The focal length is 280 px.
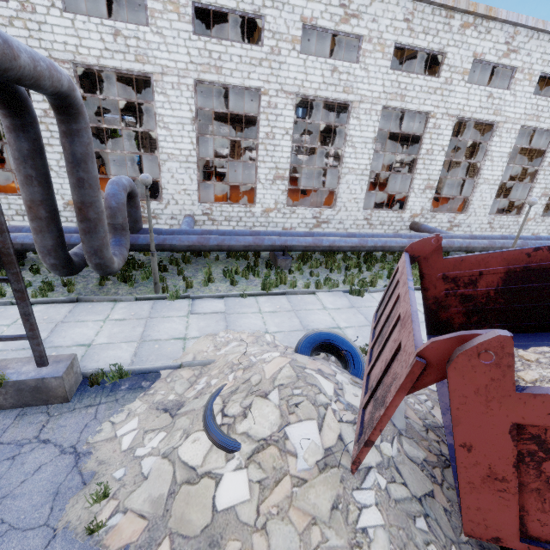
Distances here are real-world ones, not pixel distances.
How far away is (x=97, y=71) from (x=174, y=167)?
185 inches

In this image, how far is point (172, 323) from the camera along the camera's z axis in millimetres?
7066

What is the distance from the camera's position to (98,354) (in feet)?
18.9

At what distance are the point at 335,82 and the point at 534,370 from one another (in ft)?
45.3

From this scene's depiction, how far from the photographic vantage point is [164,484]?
347cm

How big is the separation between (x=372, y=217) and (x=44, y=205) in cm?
1474

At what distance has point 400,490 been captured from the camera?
3.41 metres

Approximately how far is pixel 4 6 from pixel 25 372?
522 inches

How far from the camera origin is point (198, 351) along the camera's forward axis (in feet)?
19.9

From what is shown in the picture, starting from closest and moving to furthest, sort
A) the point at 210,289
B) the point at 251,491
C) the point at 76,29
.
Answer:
the point at 251,491, the point at 210,289, the point at 76,29

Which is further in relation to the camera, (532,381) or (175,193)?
(175,193)

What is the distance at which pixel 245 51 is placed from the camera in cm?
1160

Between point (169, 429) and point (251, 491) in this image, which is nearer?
point (251, 491)

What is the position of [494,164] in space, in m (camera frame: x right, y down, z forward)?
(13.07, -6.58, 16.38)

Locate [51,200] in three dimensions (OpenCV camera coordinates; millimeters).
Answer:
(-5015, -1672, 6184)

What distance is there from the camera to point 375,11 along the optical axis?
39.6 ft

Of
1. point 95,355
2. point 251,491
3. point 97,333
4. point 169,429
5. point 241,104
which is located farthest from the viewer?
point 241,104

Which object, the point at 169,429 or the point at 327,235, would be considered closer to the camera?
the point at 169,429

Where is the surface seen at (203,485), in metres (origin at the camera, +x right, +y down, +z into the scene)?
(-0.88, 2.58, 3.37)

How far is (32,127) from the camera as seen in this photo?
219 inches

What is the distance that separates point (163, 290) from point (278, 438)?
626 cm

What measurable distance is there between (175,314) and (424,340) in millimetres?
6667

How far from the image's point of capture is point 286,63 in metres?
12.1
